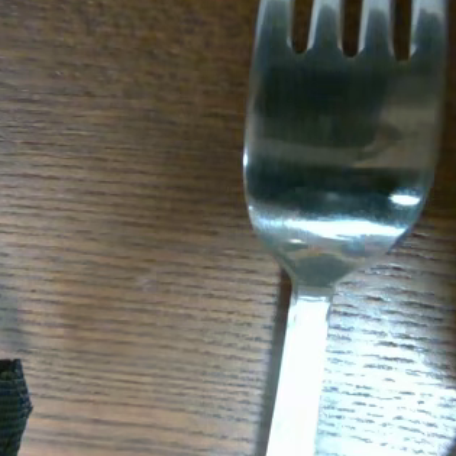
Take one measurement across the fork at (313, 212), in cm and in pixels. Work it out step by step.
True span ≈ 2.6 cm
Endpoints: (248, 208), (416, 219)
Span in pixels = √((416 - 248)² + (219 - 208)²) = 168 px
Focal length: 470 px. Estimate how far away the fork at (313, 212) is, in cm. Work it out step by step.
Distance = focal length × true span / span in pixels = 470 × 2.6 / 168 = 7.3 cm
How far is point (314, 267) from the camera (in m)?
0.079
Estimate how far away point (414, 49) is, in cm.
7.0
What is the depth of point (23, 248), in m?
0.093
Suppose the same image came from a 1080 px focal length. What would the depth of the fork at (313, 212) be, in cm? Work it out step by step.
Distance = focal length × true span / span in pixels = 1080 × 2.6 / 168 = 16.7 cm
